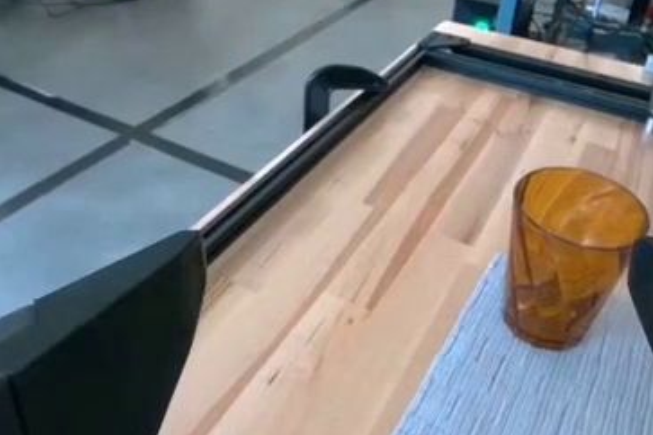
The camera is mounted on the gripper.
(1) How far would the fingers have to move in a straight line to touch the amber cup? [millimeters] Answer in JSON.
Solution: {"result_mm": 372}
